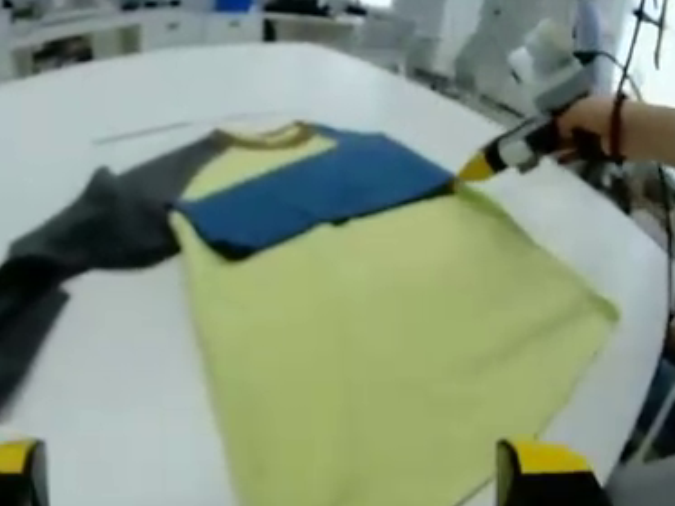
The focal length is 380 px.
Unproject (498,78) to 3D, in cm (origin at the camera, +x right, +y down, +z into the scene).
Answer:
(193.5, -201.1, 387.1)

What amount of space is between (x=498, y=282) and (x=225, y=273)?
22.4cm

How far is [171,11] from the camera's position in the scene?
2150 mm

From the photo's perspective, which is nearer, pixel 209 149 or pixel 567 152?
pixel 567 152

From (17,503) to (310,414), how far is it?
0.156 meters

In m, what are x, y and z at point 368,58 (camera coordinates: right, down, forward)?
(0.258, -1.330, 2.411)

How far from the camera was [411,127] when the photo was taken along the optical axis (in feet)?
1.934

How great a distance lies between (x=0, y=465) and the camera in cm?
5.5

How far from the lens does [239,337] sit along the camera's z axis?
220mm

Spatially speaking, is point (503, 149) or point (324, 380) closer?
point (324, 380)

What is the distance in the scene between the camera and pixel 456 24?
3640mm

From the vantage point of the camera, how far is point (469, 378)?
228 millimetres

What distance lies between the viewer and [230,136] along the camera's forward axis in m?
0.421

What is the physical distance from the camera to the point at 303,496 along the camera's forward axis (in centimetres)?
15.5

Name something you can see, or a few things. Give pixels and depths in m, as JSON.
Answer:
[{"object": "grey sleeve", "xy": [37, 275], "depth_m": 0.202}]

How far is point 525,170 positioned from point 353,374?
28.9cm

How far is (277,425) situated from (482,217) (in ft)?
1.017
